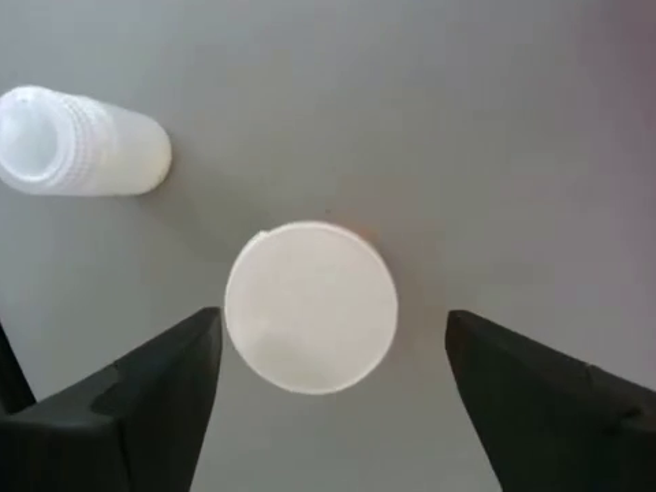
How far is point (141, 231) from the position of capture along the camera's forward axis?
7.43 inches

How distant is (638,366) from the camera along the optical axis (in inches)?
6.82

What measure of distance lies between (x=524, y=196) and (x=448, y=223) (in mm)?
29

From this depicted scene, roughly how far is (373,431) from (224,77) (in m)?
0.159

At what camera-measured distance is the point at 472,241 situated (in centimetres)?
17.4

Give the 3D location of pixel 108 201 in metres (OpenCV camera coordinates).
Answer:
(-0.097, -0.020, 0.188)

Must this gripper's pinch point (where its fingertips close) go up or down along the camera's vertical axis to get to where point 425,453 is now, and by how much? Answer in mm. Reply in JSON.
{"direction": "down", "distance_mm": 67}

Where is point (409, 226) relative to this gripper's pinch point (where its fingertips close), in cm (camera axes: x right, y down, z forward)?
(2.9, -2.8, 6.6)

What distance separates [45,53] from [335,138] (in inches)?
5.24

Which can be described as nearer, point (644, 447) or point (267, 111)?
point (644, 447)

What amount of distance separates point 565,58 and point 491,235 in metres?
0.067

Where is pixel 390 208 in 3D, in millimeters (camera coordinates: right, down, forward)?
(24, -15, 176)

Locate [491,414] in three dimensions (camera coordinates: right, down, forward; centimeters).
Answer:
(3.2, 3.3, 8.9)

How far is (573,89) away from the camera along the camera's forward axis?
164 millimetres

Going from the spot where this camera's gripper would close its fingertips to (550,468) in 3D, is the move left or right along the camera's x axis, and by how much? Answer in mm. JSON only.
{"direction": "right", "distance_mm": 33}

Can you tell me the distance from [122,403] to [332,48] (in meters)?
0.152

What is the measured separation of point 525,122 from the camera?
16.7 centimetres

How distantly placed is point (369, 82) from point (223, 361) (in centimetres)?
13.1

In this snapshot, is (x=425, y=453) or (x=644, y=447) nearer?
(x=644, y=447)

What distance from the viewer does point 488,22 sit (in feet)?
0.538

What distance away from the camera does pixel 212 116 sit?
0.180 meters

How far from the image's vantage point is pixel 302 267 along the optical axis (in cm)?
11.4

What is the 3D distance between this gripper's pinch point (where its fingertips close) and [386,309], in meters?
0.014

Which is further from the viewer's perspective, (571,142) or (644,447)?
(571,142)

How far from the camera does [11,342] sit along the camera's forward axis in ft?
0.666
